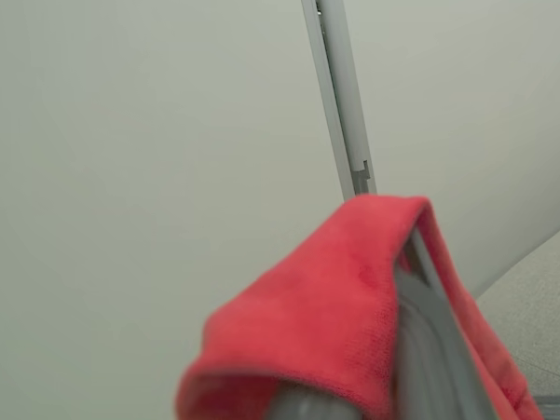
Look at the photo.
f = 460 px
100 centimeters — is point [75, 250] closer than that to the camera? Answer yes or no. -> yes
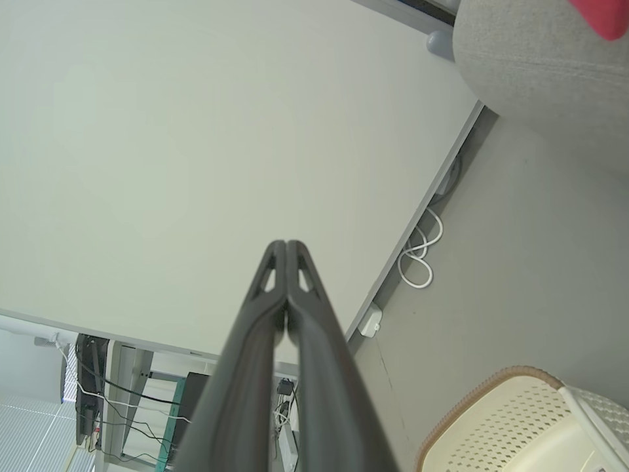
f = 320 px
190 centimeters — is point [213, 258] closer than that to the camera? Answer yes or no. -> yes
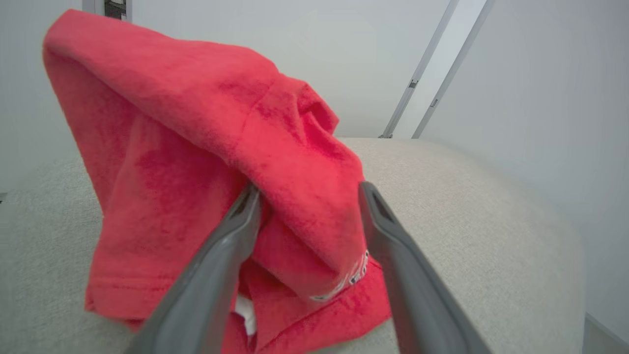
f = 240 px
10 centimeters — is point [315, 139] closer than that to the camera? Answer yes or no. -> no
